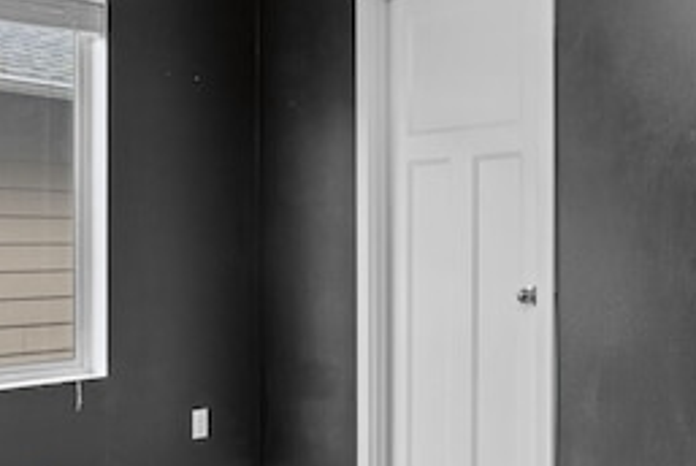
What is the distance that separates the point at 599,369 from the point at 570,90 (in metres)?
0.90

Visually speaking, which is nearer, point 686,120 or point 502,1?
point 686,120

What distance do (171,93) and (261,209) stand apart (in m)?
0.68

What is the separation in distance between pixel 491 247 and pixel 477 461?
0.80 meters

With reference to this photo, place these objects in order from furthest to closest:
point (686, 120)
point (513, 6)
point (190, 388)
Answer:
point (190, 388) → point (513, 6) → point (686, 120)

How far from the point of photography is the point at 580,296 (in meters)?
2.86

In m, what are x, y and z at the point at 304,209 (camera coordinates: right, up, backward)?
(-0.19, 0.10, -3.83)

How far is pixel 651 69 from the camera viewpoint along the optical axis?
2.70 meters

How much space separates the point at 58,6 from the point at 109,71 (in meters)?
0.31

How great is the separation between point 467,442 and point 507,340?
437mm

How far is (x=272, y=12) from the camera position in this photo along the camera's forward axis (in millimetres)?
3969

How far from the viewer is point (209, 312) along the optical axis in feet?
12.6

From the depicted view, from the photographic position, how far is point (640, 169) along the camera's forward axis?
2719 millimetres

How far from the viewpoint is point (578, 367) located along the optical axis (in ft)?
9.37

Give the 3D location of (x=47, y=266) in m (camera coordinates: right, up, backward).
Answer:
(-1.18, -0.13, -3.43)

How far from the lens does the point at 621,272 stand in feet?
9.05

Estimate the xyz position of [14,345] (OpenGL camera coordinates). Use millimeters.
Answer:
(-1274, -430, -3330)

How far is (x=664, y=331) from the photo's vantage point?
105 inches

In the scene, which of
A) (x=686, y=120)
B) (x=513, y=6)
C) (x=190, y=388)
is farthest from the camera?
(x=190, y=388)

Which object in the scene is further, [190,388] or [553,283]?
[190,388]

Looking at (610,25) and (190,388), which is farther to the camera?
(190,388)

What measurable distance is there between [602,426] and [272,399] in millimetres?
1652

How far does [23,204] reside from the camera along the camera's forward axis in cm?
337
